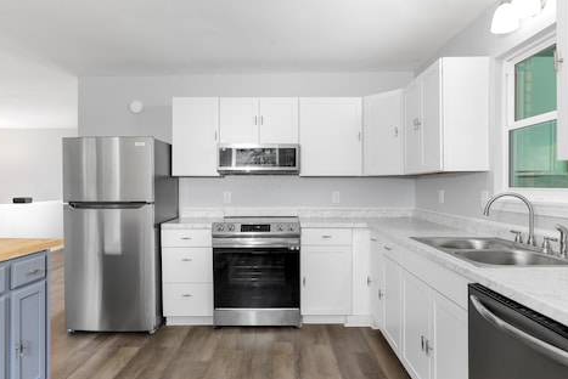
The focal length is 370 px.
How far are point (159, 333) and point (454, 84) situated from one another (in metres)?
3.01

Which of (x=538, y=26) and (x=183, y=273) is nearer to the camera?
(x=538, y=26)

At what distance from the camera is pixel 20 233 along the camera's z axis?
6629 millimetres

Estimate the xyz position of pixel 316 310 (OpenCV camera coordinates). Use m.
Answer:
(0.29, 1.05, 3.28)

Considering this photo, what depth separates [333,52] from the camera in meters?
3.25

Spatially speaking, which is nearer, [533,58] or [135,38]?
[533,58]

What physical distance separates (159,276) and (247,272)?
792mm

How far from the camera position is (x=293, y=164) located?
3427mm

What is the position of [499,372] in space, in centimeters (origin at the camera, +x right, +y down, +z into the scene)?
(74, 63, 131)

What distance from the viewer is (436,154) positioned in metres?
2.48

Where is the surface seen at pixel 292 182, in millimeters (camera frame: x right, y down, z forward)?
(88, -76, 3850)

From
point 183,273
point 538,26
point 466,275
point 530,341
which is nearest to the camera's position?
point 530,341

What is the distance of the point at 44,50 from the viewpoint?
10.5 feet

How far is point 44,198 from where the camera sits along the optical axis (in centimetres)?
787

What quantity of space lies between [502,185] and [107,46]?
325 cm

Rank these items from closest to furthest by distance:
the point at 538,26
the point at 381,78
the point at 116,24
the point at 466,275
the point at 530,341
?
the point at 530,341, the point at 466,275, the point at 538,26, the point at 116,24, the point at 381,78

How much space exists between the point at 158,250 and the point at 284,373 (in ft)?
4.94

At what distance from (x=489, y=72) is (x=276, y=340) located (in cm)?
250

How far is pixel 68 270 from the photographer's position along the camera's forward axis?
3152mm

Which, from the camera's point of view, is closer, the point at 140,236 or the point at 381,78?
the point at 140,236

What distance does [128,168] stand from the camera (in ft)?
10.1

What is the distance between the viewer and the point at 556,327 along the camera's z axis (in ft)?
3.47

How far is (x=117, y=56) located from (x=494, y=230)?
11.1 feet
